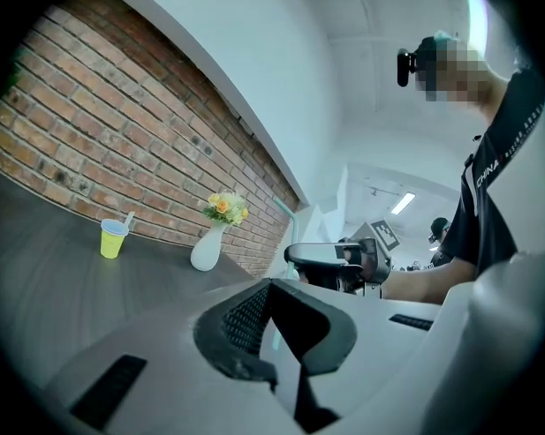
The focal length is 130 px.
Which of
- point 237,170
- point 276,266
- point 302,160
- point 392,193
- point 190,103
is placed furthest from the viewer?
point 392,193

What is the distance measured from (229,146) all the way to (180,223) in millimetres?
437

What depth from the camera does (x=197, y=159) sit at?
0.50 m

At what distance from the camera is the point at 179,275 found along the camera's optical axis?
0.34 meters

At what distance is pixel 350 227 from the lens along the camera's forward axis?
4734 millimetres

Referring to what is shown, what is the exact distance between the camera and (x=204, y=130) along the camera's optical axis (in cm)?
47.2

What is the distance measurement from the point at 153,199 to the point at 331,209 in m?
1.68

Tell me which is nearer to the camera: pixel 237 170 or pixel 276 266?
pixel 237 170

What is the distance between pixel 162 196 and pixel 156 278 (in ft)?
1.05

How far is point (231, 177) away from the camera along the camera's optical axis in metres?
0.68

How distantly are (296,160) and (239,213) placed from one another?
2.035 feet

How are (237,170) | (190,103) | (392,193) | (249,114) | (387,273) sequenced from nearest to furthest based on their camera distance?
(387,273)
(190,103)
(249,114)
(237,170)
(392,193)

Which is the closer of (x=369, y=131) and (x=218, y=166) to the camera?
(x=218, y=166)

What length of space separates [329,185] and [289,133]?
809 mm

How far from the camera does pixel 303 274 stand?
0.20m

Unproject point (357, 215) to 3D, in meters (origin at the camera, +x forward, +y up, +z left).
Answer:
(4.091, 0.051, -2.887)

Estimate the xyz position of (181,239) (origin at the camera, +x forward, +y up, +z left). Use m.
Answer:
(0.547, -0.105, 0.425)

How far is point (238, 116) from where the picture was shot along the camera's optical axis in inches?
22.46

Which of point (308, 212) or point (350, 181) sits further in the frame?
point (350, 181)

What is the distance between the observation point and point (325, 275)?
188mm

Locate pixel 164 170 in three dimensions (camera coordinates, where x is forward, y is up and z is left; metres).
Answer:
(0.408, 0.178, 0.412)

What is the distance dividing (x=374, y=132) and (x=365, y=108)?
507 millimetres

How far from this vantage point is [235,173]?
2.248 ft
